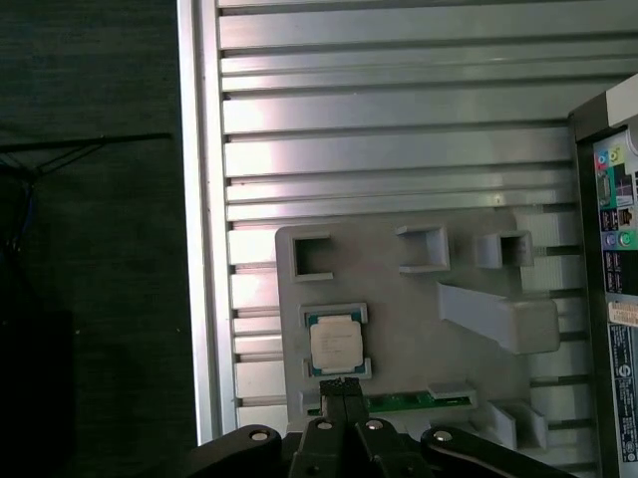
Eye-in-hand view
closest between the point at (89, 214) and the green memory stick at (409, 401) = the green memory stick at (409, 401)
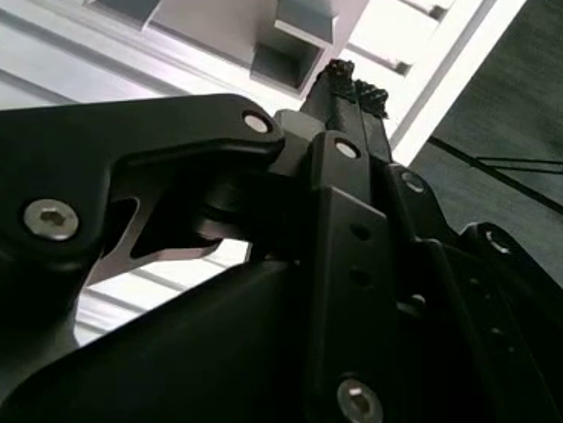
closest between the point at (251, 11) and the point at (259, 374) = the point at (259, 374)
